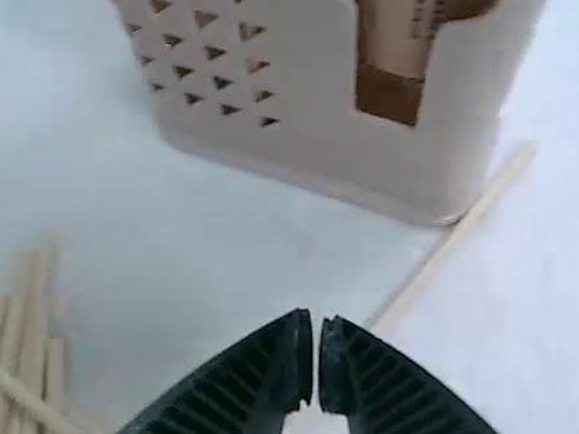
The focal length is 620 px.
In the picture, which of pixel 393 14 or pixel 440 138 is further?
pixel 440 138

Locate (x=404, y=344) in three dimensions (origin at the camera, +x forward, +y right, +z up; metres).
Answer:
(0.226, 0.042, -0.047)

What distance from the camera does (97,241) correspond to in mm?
259

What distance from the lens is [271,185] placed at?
0.869 feet

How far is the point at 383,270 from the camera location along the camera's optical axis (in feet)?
0.793

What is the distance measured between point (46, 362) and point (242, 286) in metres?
0.075

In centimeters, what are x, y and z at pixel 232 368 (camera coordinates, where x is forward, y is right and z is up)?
(11.5, -1.0, -2.8)

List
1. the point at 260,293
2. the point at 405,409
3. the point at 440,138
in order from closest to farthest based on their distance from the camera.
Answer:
the point at 405,409
the point at 440,138
the point at 260,293

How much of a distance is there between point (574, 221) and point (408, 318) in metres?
0.081

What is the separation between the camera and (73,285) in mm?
249

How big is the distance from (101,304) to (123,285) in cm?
1.1

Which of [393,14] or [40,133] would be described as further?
[40,133]

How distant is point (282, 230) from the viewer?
254 mm

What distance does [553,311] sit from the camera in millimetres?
227

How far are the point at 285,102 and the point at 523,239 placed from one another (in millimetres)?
110

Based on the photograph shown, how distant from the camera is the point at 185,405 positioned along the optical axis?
4.08 inches

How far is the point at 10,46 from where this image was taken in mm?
318

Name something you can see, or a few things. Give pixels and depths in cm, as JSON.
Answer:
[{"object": "single chopstick", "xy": [455, 243], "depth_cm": 24.4}]
